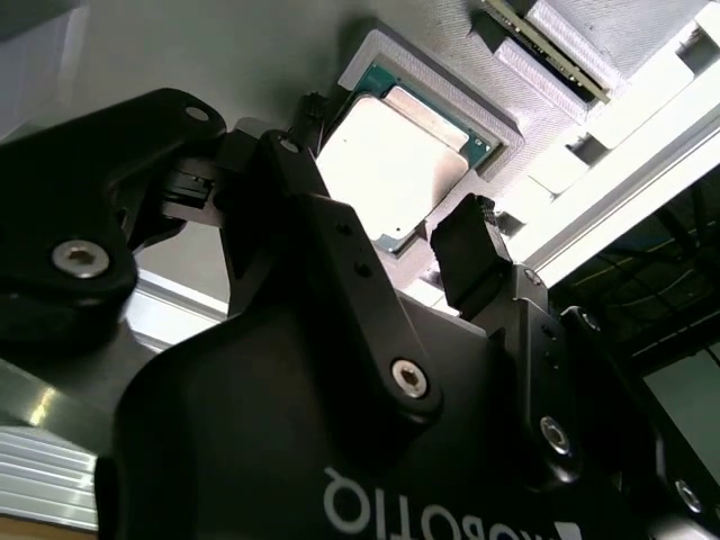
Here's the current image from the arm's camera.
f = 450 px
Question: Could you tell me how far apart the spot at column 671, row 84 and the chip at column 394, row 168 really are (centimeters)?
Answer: 9

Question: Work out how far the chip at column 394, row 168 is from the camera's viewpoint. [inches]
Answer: 6

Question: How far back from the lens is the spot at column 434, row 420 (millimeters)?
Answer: 68

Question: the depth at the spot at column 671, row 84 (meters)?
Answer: 0.14

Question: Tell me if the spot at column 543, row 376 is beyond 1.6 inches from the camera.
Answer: yes

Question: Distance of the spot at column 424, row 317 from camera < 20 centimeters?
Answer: yes

